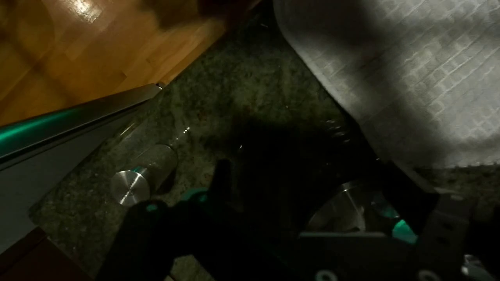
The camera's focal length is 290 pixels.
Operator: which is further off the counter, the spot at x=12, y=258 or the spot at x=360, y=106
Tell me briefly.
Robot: Of the spot at x=12, y=258 and the spot at x=360, y=106, the spot at x=12, y=258 is higher.
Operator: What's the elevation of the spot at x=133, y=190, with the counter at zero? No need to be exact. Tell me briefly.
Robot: The spot at x=133, y=190 is 93 millimeters above the counter.
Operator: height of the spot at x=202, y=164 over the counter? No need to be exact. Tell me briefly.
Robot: Measured up from the counter, the spot at x=202, y=164 is at 0 millimeters.
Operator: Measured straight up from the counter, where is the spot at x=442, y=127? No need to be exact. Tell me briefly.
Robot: Measured up from the counter, the spot at x=442, y=127 is at 27 millimeters.
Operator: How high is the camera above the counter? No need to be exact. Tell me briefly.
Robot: The lens's height over the counter is 348 millimeters.
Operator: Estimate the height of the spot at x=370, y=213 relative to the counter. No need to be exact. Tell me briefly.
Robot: Measured up from the counter, the spot at x=370, y=213 is at 27 millimeters.
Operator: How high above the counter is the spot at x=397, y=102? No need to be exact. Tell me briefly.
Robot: The spot at x=397, y=102 is 15 millimeters above the counter.
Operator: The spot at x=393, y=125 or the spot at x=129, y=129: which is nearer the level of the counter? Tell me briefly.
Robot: Of the spot at x=393, y=125 and the spot at x=129, y=129, the spot at x=129, y=129 is lower.
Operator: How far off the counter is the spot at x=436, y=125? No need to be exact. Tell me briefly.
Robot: Relative to the counter, the height of the spot at x=436, y=125 is 27 millimeters.
